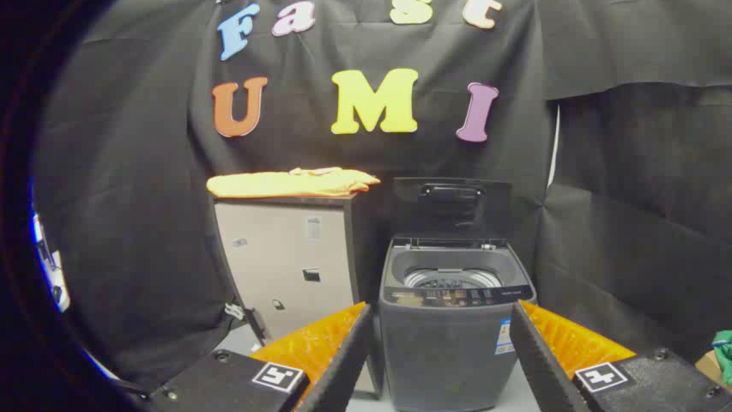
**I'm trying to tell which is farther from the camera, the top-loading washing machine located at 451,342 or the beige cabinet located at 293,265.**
The beige cabinet

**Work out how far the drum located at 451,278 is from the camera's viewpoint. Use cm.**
76.7 cm

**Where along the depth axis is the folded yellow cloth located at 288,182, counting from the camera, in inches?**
26.8 in

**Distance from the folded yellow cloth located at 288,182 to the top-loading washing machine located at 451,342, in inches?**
23.0 in

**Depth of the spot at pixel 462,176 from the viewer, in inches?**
44.3 in

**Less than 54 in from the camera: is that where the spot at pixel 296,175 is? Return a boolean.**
True

